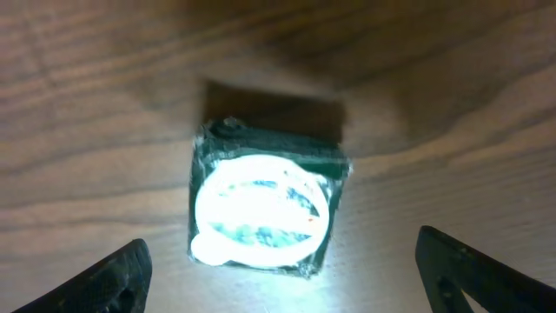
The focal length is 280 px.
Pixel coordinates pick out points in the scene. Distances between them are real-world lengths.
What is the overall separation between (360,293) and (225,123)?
127mm

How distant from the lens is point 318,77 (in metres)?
0.12

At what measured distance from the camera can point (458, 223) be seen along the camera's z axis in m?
0.15

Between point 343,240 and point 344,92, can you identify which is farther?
point 343,240

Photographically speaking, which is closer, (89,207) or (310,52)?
(310,52)

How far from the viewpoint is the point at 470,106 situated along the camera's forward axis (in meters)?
0.13

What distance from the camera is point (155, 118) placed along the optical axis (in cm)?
13.2

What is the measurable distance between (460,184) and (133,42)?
16.8 centimetres

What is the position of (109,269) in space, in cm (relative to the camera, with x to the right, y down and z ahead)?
(-4.2, 2.9, 7.0)

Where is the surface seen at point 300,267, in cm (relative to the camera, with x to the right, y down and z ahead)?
(1.0, 4.6, 11.6)

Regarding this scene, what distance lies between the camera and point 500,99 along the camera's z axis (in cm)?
12.5

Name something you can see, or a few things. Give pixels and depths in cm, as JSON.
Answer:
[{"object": "small dark green packet", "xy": [264, 209], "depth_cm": 10.9}]

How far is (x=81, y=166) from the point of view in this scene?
141mm

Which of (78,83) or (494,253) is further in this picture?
(494,253)

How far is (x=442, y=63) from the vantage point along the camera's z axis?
120mm

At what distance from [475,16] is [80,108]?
0.18 meters

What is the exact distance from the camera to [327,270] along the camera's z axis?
0.16 m

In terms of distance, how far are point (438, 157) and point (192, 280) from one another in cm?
15.0
